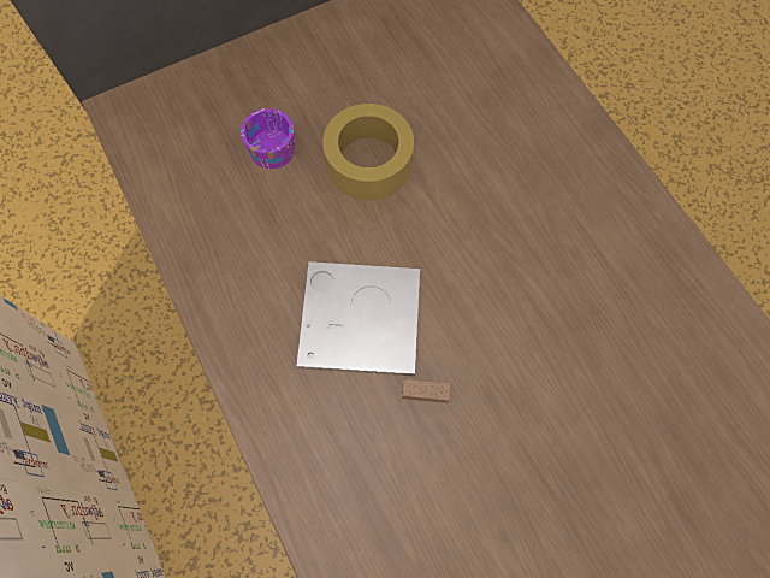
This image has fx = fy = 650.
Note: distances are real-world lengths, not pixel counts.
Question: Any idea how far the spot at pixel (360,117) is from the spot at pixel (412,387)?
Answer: 348 mm

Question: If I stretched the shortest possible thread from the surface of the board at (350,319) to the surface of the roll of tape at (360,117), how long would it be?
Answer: 95 mm

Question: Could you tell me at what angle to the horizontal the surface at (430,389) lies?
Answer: 0 deg

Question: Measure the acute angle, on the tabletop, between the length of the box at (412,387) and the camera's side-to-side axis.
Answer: 6 deg

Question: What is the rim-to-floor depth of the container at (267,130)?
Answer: 36 mm

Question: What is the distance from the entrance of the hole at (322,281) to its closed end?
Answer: 7 mm

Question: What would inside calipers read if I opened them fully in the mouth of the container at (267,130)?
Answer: 57 mm

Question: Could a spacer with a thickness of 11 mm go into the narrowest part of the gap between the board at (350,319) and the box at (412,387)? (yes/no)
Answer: no

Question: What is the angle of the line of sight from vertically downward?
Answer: 21 deg

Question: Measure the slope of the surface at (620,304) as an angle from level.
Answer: 0 deg

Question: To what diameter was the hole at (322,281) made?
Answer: 29 mm

